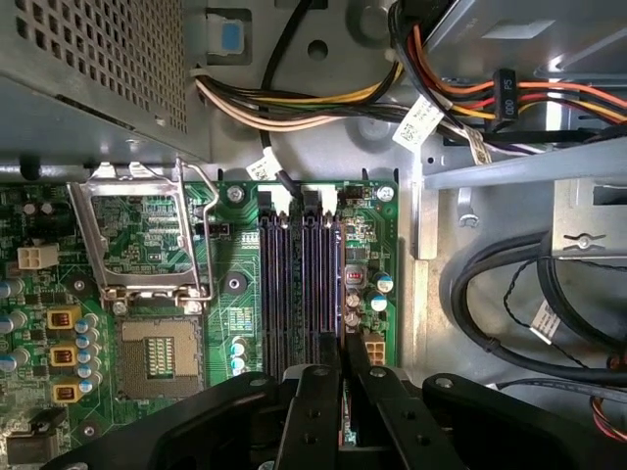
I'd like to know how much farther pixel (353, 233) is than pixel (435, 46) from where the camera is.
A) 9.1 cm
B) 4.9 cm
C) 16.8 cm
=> B
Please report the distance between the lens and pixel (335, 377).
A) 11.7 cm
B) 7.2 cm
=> A
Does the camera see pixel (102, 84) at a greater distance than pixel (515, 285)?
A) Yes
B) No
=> B
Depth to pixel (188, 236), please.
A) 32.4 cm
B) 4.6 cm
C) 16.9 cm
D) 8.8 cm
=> C
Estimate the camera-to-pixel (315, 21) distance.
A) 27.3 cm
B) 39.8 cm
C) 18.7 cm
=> C
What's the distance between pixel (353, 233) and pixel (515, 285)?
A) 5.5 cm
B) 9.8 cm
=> B
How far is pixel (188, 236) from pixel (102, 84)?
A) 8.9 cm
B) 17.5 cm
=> A
